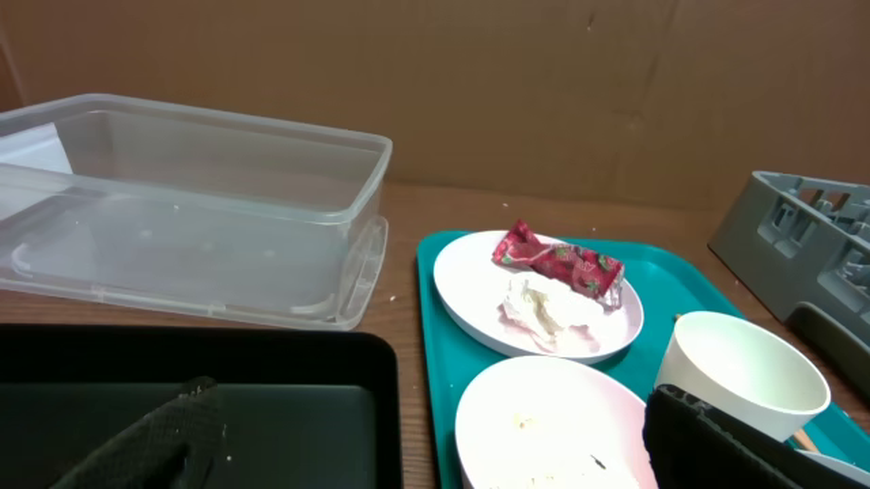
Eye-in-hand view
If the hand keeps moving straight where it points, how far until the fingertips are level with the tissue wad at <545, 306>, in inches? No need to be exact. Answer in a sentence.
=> The tissue wad at <545, 306> lies ahead of the gripper tips, along the gripper axis, by 9 inches.
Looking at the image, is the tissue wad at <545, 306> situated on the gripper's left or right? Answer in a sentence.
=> The side of the gripper that the tissue wad at <545, 306> is on is the right.
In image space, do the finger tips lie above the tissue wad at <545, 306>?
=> No.
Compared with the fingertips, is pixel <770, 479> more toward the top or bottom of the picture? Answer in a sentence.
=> Pixel <770, 479> is nearer the bottom of the picture than the fingertips.
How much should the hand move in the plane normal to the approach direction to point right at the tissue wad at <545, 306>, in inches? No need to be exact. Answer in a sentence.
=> The alignment correction needed for the tissue wad at <545, 306> in gripper coordinates is 3 inches right and 5 inches down.
